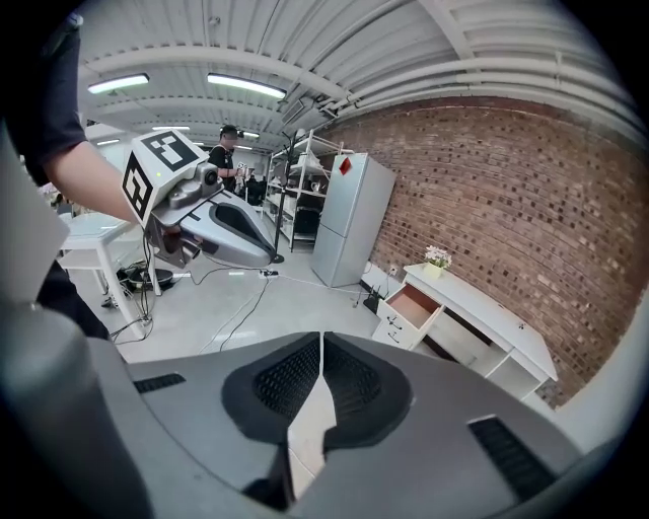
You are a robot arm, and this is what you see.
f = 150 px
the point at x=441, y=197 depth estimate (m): 1.261
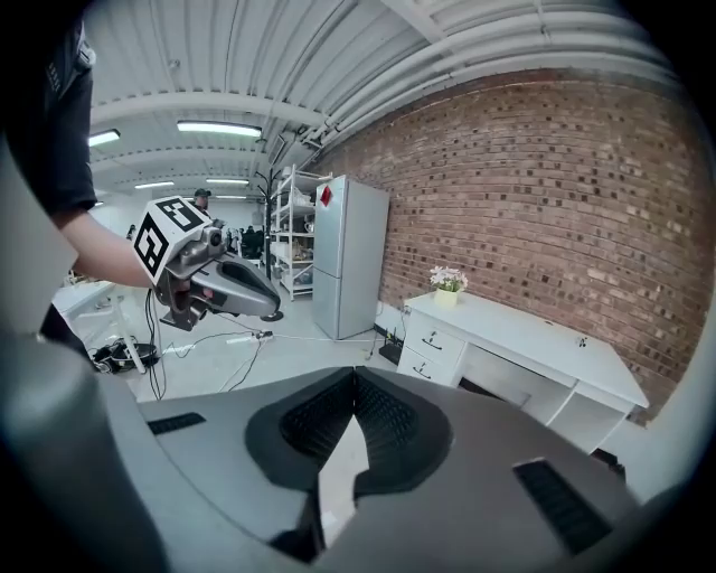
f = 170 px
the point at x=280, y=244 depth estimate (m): 2.948
